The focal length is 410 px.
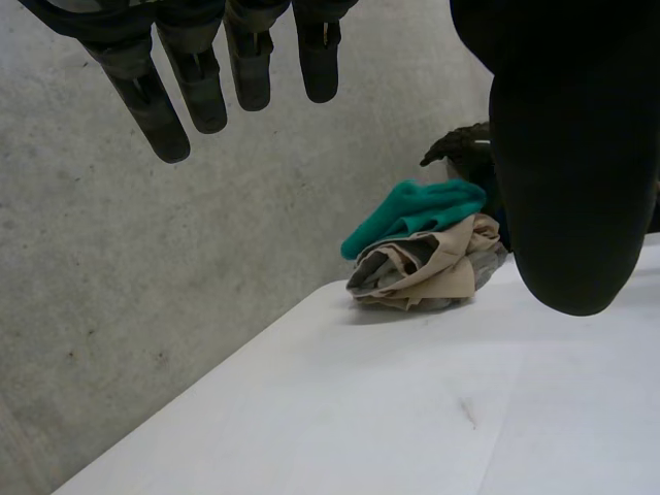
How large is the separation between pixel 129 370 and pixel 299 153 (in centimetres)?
62.9

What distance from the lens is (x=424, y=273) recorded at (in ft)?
1.932

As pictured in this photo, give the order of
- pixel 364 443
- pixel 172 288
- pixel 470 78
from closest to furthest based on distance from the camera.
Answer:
1. pixel 364 443
2. pixel 172 288
3. pixel 470 78

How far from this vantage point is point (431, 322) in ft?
1.935

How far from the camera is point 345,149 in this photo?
3.853 ft

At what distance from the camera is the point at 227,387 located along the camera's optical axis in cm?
64.9

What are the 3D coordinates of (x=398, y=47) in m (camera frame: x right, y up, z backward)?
(0.255, 0.768, -1.522)

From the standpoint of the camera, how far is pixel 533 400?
1.210 ft

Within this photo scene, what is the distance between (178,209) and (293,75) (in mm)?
515

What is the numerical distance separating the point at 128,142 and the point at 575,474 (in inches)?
29.55

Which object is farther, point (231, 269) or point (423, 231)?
point (231, 269)

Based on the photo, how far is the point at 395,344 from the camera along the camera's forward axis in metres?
0.565

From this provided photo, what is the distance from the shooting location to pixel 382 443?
1.273 ft

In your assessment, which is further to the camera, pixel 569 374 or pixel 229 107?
pixel 229 107

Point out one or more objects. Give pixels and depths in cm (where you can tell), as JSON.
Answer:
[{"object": "teal cloth", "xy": [413, 211]}, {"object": "beige clothes", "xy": [433, 268], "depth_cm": 58.6}]

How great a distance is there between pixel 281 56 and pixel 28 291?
778mm

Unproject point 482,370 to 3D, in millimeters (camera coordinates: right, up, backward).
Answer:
(164, -130, -437)

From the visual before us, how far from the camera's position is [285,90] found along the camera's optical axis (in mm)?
1017
